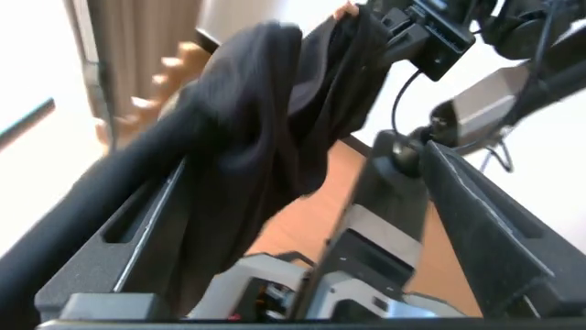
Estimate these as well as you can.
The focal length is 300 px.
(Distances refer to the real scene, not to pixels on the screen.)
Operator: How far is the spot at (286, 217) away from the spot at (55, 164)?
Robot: approximately 38.4 inches
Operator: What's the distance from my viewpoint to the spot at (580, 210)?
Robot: approximately 60.0 inches
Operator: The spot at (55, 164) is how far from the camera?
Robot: approximately 45.2 inches
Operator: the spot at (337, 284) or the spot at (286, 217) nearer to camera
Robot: the spot at (337, 284)
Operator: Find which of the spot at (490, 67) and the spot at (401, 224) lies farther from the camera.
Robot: the spot at (490, 67)
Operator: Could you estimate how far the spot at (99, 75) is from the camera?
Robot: approximately 39.2 inches
